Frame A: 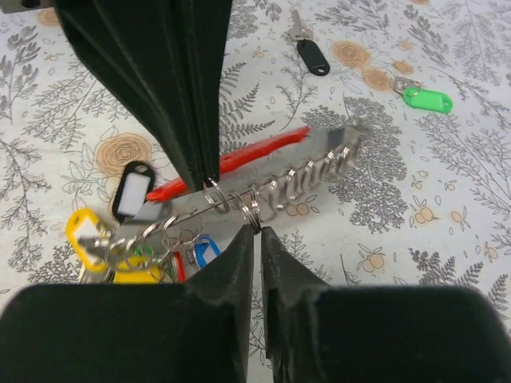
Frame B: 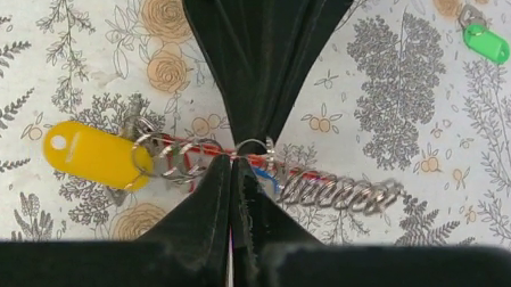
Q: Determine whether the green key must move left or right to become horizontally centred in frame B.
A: left
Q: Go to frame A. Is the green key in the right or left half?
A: right
